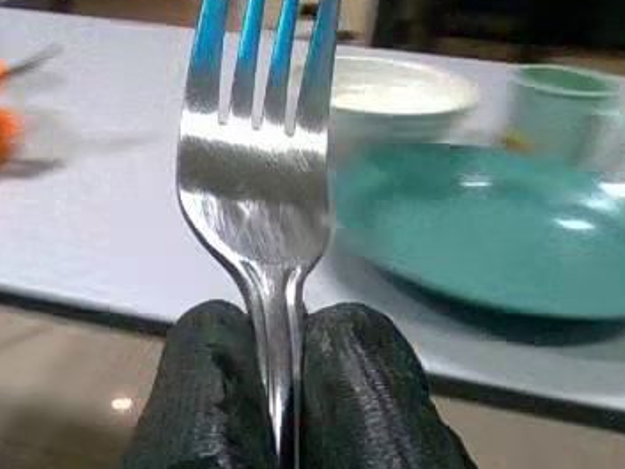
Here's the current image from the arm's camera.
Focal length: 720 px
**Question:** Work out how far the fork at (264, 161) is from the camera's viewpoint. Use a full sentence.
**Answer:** Seen from the camera, the fork at (264, 161) lies at a depth of 0.125 meters.

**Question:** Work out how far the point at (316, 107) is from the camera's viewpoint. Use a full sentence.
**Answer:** Seen from the camera, the point at (316, 107) lies at a depth of 0.132 meters.

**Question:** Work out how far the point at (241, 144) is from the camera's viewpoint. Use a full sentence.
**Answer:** Seen from the camera, the point at (241, 144) lies at a depth of 0.126 meters.

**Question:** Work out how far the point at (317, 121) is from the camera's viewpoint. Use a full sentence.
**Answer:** Seen from the camera, the point at (317, 121) lies at a depth of 0.131 meters.

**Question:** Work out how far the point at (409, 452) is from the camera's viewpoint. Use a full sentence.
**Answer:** Seen from the camera, the point at (409, 452) lies at a depth of 0.066 meters.

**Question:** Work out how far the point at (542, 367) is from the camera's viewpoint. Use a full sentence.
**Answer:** Seen from the camera, the point at (542, 367) lies at a depth of 0.367 meters.

